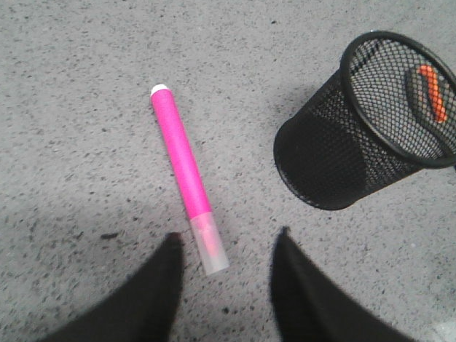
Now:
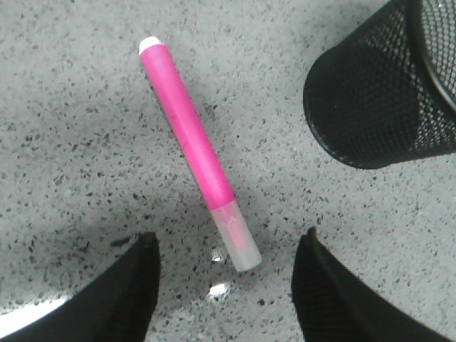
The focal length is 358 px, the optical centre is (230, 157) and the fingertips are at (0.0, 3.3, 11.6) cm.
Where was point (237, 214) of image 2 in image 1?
[213, 224]
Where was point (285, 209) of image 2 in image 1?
[253, 232]
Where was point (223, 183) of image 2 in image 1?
[203, 196]
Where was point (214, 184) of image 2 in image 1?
[196, 196]
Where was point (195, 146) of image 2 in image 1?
[184, 164]
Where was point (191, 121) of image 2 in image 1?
[183, 146]
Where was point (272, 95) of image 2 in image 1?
[249, 141]
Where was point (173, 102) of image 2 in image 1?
[171, 131]
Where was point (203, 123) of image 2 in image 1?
[192, 151]
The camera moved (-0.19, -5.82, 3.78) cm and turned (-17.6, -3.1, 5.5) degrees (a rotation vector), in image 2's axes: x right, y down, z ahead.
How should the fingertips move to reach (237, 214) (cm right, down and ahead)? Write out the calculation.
In image 1: (213, 224)
Lens distortion: small
Corrected for the turn = (213, 224) rotated by (17.6, 3.1, -5.5) degrees = (234, 114)
Shift in y = 114 - 214 = -100 px
Pixels from centre = 114 - 157 = -43 px
Depth = (focal length * move down - pixels from centre * move ahead) / shift = (358 * (-5.82) - (-43) * 3.78) / (-100) = (-2083.56 - (-162.54)) / (-100) = -1921.02 / (-100) = 19.2 cm
Right of the camera = (x - centre x) * depth / focal length = (237 - 230) * 19.2 / 358 = 0.4 cm
Down from the camera = (y - centre y) * depth / focal length = (214 - 157) * 19.2 / 358 = 3.1 cm
Offset = (right, down, depth) - fingertips = (0.4, 3.1, 19.2) - (0.0, 3.3, 11.6) = (0.4, -0.2, 7.6) cm
Between the fingers? no
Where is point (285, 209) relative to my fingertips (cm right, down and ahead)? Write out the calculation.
In image 1: (253, 232)
Lens distortion: small
Corrected for the turn = (253, 232) rotated by (17.6, 3.1, -5.5) degrees = (274, 118)
Shift in y = 118 - 209 = -91 px
Pixels from centre = 118 - 157 = -39 px
Depth = (focal length * move down - pixels from centre * move ahead) / shift = (358 * (-5.82) - (-39) * 3.78) / (-91) = (-2083.56 - (-147.42)) / (-91) = -1936.14 / (-91) = 21.3 cm
Right of the camera = (x - centre x) * depth / focal length = (285 - 230) * 21.3 / 358 = 3.3 cm
Down from the camera = (y - centre y) * depth / focal length = (209 - 157) * 21.3 / 358 = 3.1 cm
Offset = (right, down, depth) - fingertips = (3.3, 3.1, 21.3) - (0.0, 3.3, 11.6) = (3.3, -0.2, 9.7) cm
Between the fingers? no
